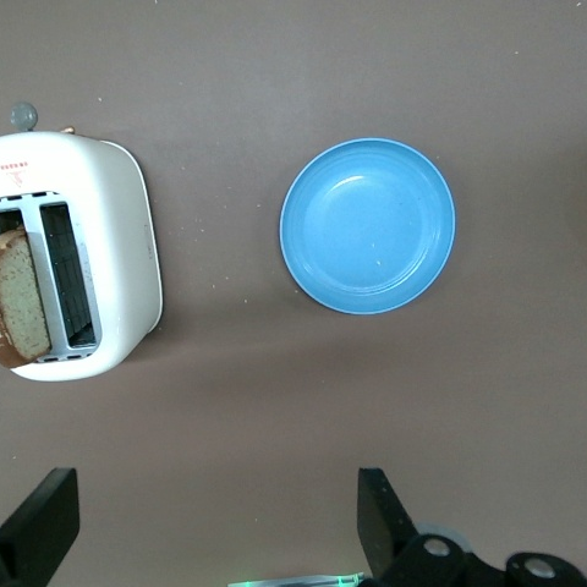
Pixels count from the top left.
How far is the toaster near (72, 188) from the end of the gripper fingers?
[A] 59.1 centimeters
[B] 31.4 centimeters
[B]
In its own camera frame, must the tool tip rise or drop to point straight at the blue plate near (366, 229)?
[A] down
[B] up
[B]
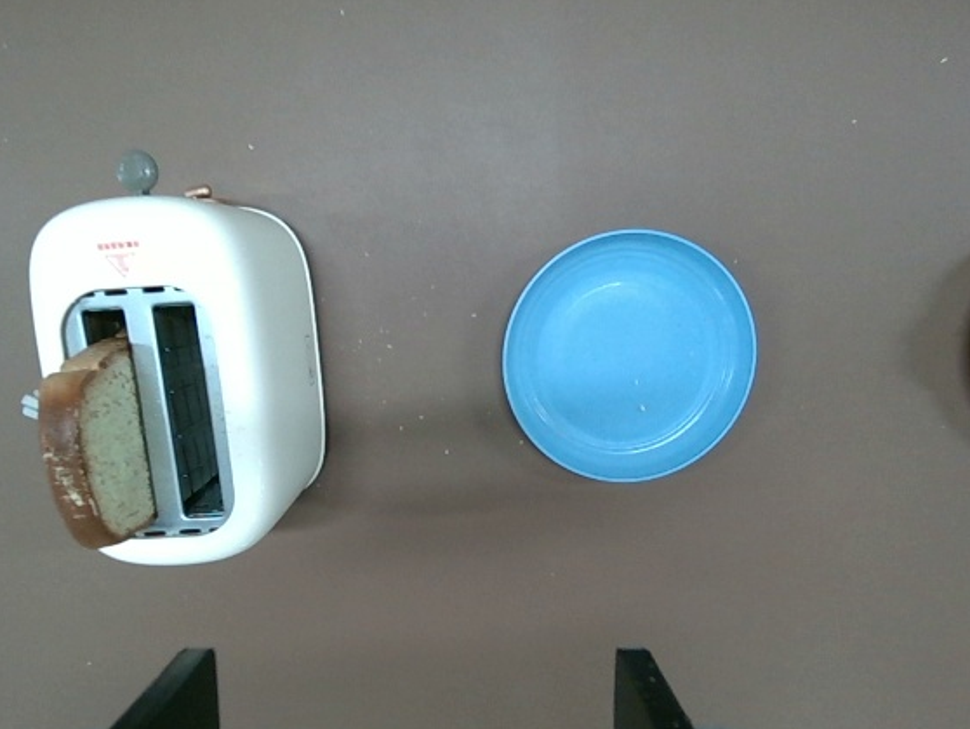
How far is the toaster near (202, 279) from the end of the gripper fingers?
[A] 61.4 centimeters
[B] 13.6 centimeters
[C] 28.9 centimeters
[C]
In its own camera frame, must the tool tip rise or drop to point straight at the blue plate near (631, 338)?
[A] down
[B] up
[B]
